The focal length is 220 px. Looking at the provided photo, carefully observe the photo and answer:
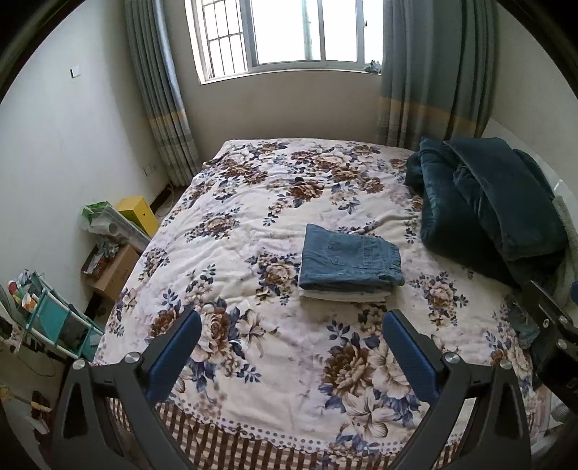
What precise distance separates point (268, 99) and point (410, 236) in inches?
66.43

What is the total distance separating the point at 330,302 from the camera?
597 mm

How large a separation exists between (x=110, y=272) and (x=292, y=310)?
149.5 cm

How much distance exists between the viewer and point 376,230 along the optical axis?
0.782 meters

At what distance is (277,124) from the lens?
5.999 feet

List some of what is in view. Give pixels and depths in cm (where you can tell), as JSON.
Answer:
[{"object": "jeans", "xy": [349, 259], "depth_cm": 62.1}, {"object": "bed", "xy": [253, 202]}]

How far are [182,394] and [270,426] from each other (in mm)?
250

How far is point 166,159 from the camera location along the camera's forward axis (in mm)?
2150

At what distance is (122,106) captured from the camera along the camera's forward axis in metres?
1.400

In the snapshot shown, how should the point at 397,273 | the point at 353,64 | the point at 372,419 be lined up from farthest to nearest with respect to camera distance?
1. the point at 353,64
2. the point at 397,273
3. the point at 372,419

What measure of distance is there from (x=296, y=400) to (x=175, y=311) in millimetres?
462

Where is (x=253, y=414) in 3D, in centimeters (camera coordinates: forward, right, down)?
(41.0, -7.5, 41.7)

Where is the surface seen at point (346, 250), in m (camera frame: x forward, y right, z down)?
(0.649, 0.190, 0.020)

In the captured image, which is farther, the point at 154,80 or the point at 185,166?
the point at 185,166

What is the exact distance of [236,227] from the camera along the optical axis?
876 millimetres

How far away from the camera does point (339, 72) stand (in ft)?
4.371

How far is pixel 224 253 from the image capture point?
77.4 centimetres

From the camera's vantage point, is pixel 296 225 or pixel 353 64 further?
pixel 353 64
